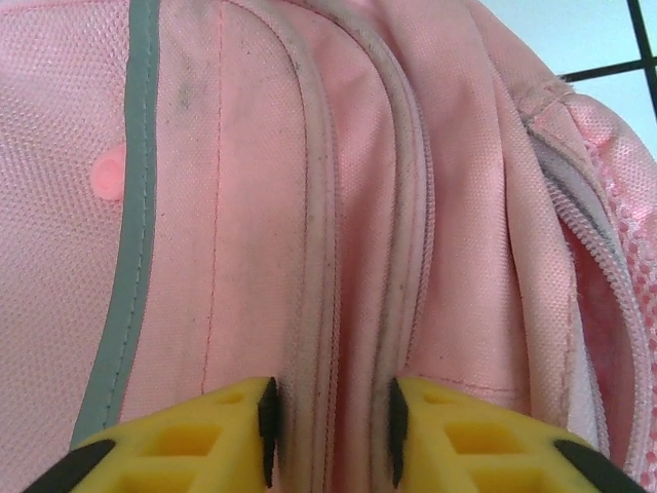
> Which is at a greater distance from the camera, the spot at pixel [519, 345] or the spot at pixel [160, 50]? Use a full sentence.
Depth comparison of the spot at pixel [519, 345] and the spot at pixel [160, 50]: the farther is the spot at pixel [160, 50].
> Which is at a greater distance from the camera, the spot at pixel [594, 59] or the student bag at pixel [258, 205]? Use a full sentence.
Depth comparison of the spot at pixel [594, 59] and the student bag at pixel [258, 205]: the farther is the spot at pixel [594, 59].
> Compute the norm of the vector from the student bag at pixel [258, 205] to the grey reflective strip at pixel [139, 205]. No need to be exact. Reply in plain English.
Straight-line distance, the student bag at pixel [258, 205] to the grey reflective strip at pixel [139, 205]: 0.03 m.
> What is the distance between the camera and the grey reflective strip at pixel [139, 205]? No need to be exact. Use a full sentence.
The depth of the grey reflective strip at pixel [139, 205] is 0.11 m.
> dist the spot at pixel [165, 193] to the spot at pixel [104, 163]? No need to be exact. Use a full sentence.
The spot at pixel [104, 163] lies at a distance from the spot at pixel [165, 193] of about 0.02 m.
> What's the distance to the spot at pixel [551, 177] from the camera position? No need to be exact. Use a full sentence.
The distance from the camera to the spot at pixel [551, 177] is 0.10 m.
> How far away from the viewer does the spot at pixel [104, 163] sit? No need to be exact. Use a full sentence.
The spot at pixel [104, 163] has a depth from the camera of 0.11 m.
> distance from camera to the spot at pixel [165, 193]? No need to be exact. Use a full sentence.
The distance from the camera to the spot at pixel [165, 193] comes out to 0.11 m.
